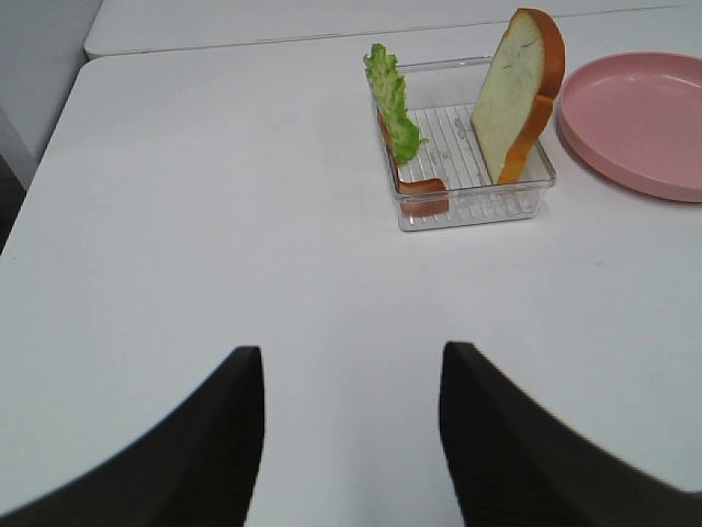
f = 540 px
Q: What distance is the spot at [394, 220] from the camera at? Reply in plain English.
A: Estimated at 48.3 cm.
Q: I want the one farther from the camera, the spot at [689, 244] or the spot at [109, 169]. Reply in plain English.
A: The spot at [109, 169] sits farther back.
Q: How far apart are the spot at [109, 169] and the spot at [415, 172] in real space, point to point? Reply in plain English.
A: Looks like 30.2 cm.
Q: What is the depth value of the spot at [415, 172]? Reply in plain English.
A: It's 52.3 cm away.
Q: Which one's nearer, the spot at [350, 57] or the spot at [115, 359]? Reply in plain English.
A: The spot at [115, 359] sits closer.
Q: How far does the camera sit from the spot at [632, 31]? Reply in plain English.
A: Estimated at 67.2 cm.
Q: How far is the spot at [394, 220] away from the spot at [115, 359]? Reply in plain English.
A: That's roughly 25.1 cm.
Q: Find the real distance, not the image one, between the spot at [689, 244] and the spot at [350, 57]. Reply in plain English.
A: They're about 41.4 cm apart.
